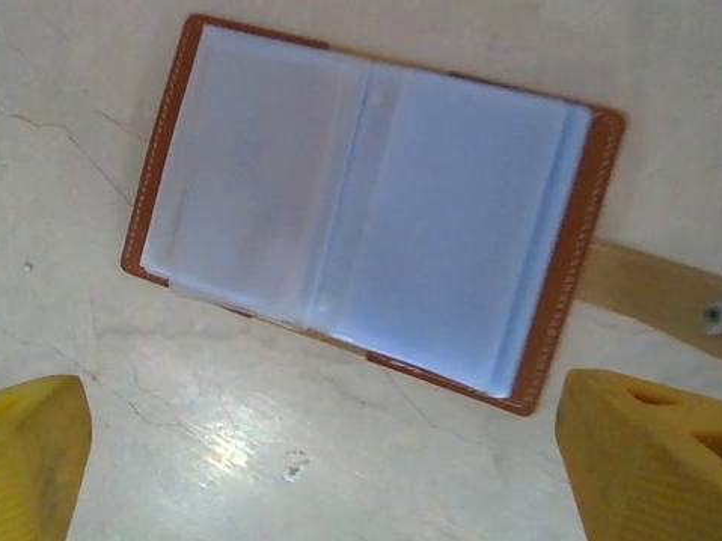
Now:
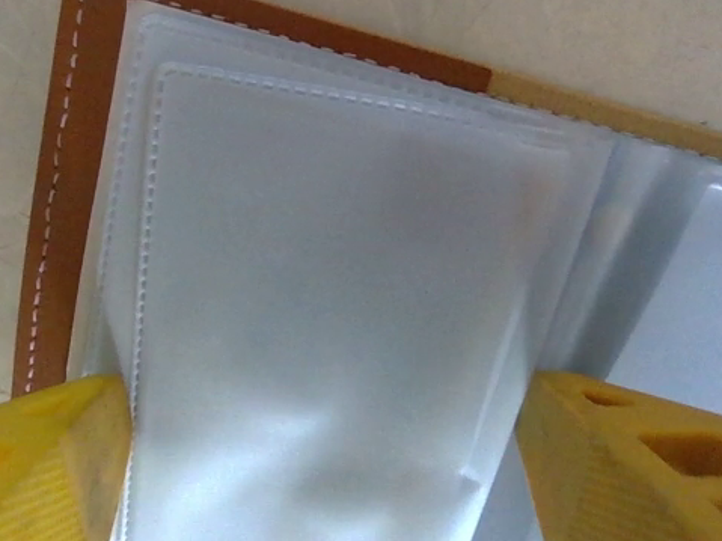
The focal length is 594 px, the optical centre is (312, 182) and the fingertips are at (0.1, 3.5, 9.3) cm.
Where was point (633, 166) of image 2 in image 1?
[379, 73]
